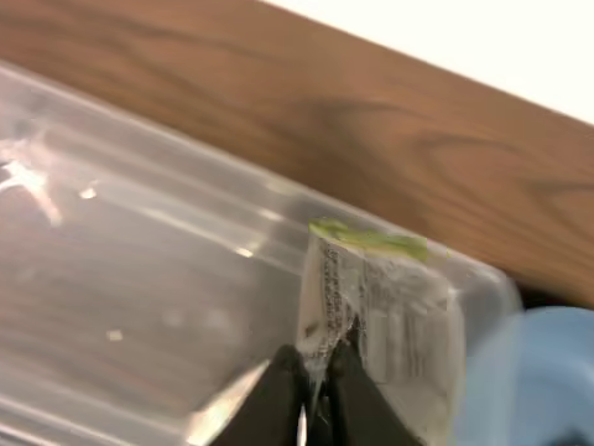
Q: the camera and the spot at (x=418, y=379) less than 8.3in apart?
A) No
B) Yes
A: B) Yes
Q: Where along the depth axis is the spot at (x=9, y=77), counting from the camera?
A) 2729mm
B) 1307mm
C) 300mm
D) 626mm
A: C) 300mm
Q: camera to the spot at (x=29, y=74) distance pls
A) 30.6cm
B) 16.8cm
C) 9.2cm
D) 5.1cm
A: A) 30.6cm
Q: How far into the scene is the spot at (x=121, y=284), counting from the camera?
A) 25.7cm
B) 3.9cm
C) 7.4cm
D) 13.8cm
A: A) 25.7cm
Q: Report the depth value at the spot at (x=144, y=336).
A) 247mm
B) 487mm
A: A) 247mm
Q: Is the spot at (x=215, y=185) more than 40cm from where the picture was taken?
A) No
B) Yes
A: A) No
